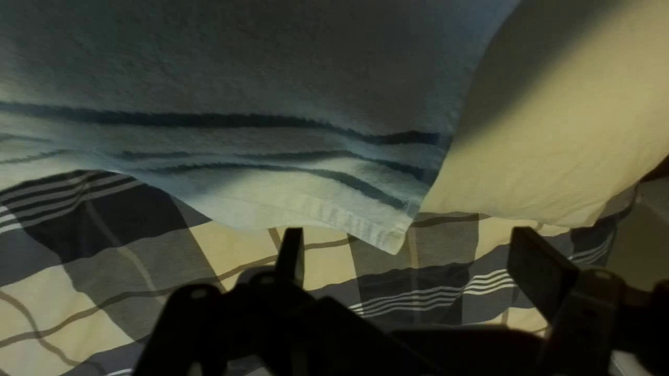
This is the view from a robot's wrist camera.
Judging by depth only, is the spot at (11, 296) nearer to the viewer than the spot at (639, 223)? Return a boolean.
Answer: True
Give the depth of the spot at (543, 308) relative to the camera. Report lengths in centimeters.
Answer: 13.5 cm.
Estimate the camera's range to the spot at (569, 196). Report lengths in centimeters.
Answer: 36.9 cm.
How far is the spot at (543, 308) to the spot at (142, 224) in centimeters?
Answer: 35.3 cm.
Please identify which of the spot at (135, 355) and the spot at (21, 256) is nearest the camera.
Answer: The spot at (21, 256).
